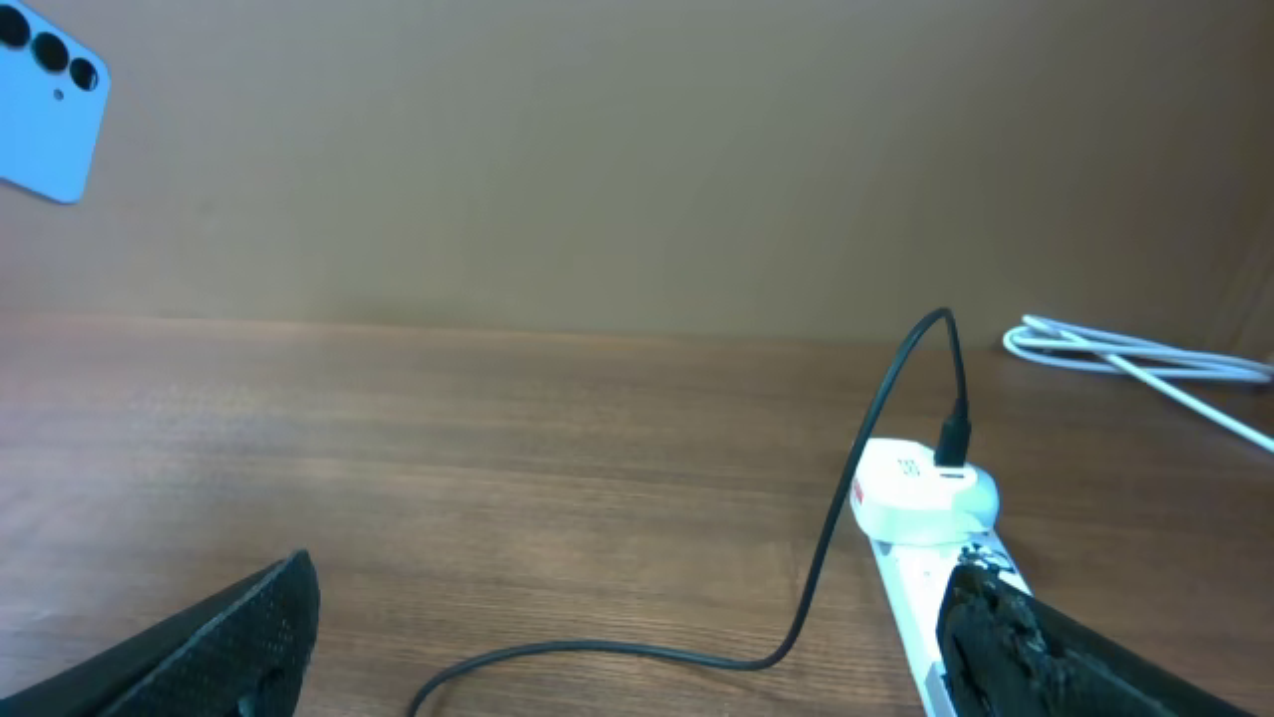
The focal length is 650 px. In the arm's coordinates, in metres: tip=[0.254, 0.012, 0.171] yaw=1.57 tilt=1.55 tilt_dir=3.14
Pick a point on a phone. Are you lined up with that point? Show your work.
Phone: pixel (54, 76)
Going straight down, the gripper lands: below the picture
Error right in the picture ≈ -0.237 m
Error up in the picture ≈ 0.213 m
Picture right, in the arm's axes = (cos(yaw), sin(yaw)) = (cos(1.57), sin(1.57)) = (0.001, 1.000)
Picture up, in the arm's axes = (-sin(yaw), cos(yaw)) = (-1.000, 0.001)
Move = error right × picture right + error up × picture up = -0.237 × (0.001, 1.000) + 0.213 × (-1.000, 0.001) = (-0.213, -0.237) m
Goal = tip + move = (0.254, 0.012) + (-0.213, -0.237) = (0.041, -0.225) m
Distance to move = √((-0.213)² + (-0.237)²) = 0.319 m
Lined up (within 0.02 m)? 0.319 ≥ 0.02, so no
